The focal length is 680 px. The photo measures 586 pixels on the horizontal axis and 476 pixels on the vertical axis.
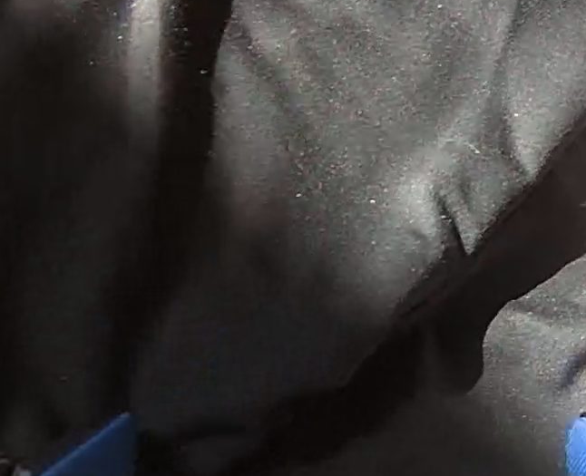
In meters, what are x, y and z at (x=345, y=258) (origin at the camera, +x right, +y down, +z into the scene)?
(0.014, 0.006, 0.181)

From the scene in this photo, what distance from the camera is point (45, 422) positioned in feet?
0.477

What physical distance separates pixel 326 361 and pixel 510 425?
6.0 cm

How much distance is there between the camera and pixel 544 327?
0.638 feet

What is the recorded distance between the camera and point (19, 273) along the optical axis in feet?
0.521

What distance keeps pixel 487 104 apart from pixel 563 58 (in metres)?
0.036

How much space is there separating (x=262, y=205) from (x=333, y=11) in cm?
7.9

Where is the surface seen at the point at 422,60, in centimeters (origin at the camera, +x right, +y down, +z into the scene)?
(4.2, -6.0, 21.7)

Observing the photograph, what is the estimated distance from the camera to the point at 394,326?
0.175 m

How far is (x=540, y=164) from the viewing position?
0.200 metres

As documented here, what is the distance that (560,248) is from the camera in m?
0.207

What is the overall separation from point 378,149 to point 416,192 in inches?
0.77

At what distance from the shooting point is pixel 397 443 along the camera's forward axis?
168 mm

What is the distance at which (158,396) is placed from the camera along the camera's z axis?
15.3 centimetres

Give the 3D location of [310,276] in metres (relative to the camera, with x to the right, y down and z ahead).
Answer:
(0.005, 0.010, 0.177)

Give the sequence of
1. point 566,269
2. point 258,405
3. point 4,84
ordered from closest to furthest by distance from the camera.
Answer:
point 258,405, point 4,84, point 566,269

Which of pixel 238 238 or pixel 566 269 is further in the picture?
pixel 566 269

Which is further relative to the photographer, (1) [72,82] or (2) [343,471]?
(1) [72,82]

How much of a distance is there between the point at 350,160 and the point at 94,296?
8.5 cm

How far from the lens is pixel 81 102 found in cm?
18.3

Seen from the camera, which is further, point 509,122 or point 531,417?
point 509,122

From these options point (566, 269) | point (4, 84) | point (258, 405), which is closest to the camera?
point (258, 405)

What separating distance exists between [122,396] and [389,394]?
6.9 centimetres
